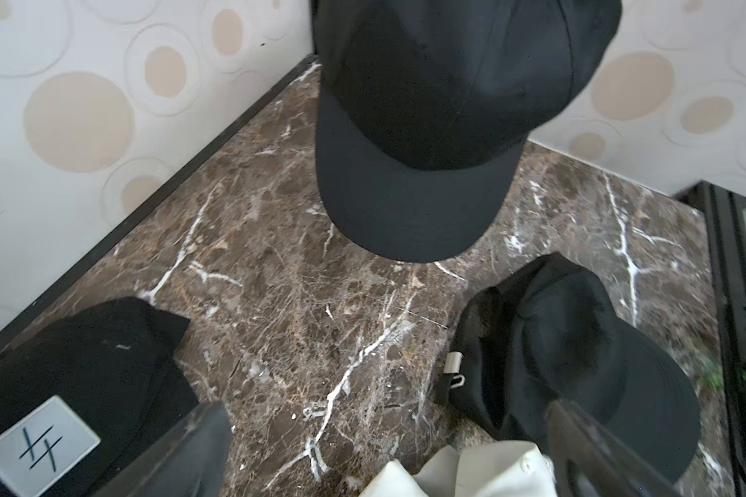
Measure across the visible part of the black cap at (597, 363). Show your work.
True size: about 24.9 cm
Endpoints: (457, 328), (692, 388)
Size in pixels = sqrt((692 - 457)^2 + (388 - 328)^2) = 243 px
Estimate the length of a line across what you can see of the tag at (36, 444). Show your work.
True size: about 4.9 cm
Endpoints: (17, 423), (63, 475)
Size in pixels = sqrt((63 - 17)^2 + (475 - 423)^2) = 69 px
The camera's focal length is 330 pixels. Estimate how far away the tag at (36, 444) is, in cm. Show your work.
Depth = focal length * true size / size in pixels = 330 * 4.9 / 69 = 23.4 cm
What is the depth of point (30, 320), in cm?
35.3
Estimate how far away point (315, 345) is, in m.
0.355
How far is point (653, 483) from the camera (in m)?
0.064
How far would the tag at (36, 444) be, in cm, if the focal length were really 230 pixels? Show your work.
Depth = focal length * true size / size in pixels = 230 * 4.9 / 69 = 16.3 cm
